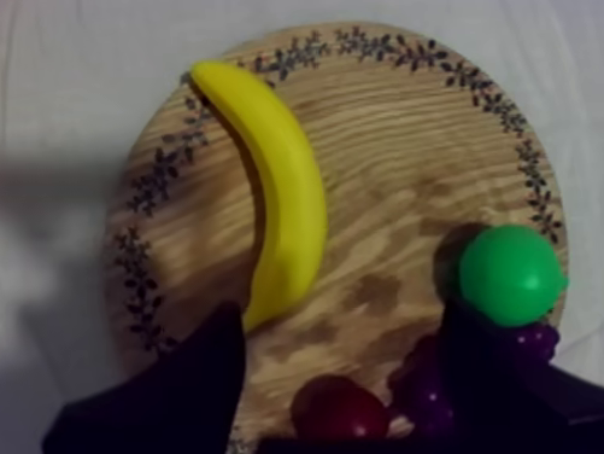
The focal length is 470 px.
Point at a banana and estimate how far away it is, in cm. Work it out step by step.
Position in the image: (286, 205)
Edge pixels: (243, 70), (294, 307)
Size in the image = √((294 − 243)² + (307 − 70)²) = 242 px
Real size ≈ 13.5 cm
Depth = focal length × real size ÷ size in the image = 470 × 13.5 ÷ 242 = 26.2 cm
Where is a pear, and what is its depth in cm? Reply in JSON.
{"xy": [511, 277], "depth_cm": 26.7}
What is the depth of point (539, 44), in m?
0.356
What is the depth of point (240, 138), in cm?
26.9
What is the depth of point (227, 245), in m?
0.273
